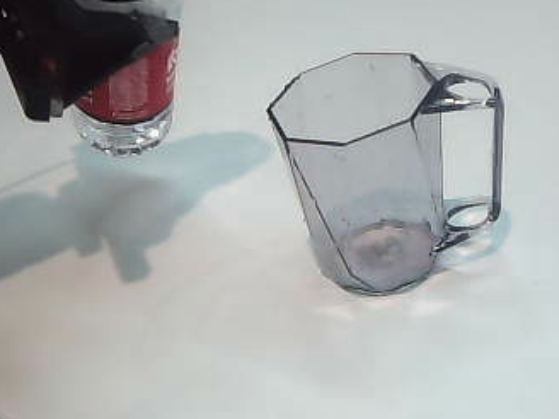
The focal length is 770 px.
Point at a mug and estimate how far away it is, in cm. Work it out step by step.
Pixel: (355, 120)
Opposite edges: (368, 54), (436, 257)
Apparent span = √((436 - 368)² + (257 - 54)²) = 214 px
Real span ≈ 10.8 cm
Distance from the camera = focal length × real span / apparent span = 770 × 10.8 / 214 = 38.9 cm
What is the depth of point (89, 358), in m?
0.433
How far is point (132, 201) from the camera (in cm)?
53.8
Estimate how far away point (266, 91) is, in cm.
60.1
